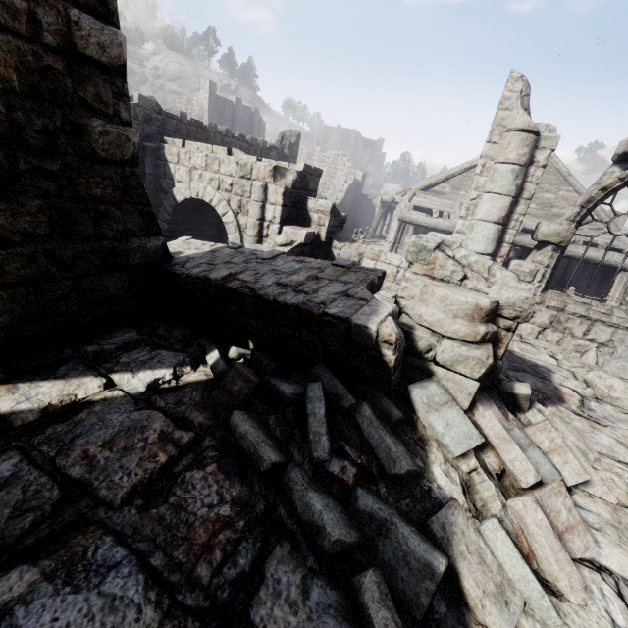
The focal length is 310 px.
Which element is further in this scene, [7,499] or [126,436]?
[126,436]

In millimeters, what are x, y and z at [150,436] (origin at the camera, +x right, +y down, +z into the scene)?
(-1531, 1145, 2943)

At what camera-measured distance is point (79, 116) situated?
11.4ft

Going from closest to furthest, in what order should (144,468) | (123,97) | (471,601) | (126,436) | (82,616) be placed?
(82,616)
(471,601)
(144,468)
(126,436)
(123,97)

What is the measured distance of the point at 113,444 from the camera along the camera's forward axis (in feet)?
9.16

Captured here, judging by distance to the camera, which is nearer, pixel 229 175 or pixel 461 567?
pixel 461 567

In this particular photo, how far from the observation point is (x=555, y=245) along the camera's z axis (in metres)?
7.13

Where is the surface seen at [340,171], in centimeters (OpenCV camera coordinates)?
(265, -1456, 3203)

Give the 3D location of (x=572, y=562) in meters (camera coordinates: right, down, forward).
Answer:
(1.99, 1.91, 2.42)

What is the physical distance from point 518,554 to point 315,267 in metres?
3.45

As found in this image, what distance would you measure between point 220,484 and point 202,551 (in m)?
0.52

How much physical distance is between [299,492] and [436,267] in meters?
2.65

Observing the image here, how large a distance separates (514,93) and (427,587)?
28.3ft

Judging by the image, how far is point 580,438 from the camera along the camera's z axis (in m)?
3.98

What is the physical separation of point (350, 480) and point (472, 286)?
234 centimetres

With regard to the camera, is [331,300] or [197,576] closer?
[197,576]

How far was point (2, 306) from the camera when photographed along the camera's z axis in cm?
344

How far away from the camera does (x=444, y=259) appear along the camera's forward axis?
11.4ft

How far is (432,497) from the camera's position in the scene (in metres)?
2.55

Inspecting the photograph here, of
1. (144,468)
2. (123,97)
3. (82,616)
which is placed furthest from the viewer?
(123,97)

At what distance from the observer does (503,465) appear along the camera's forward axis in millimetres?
2939

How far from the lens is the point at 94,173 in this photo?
3.79 metres

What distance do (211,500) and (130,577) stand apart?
2.12 ft
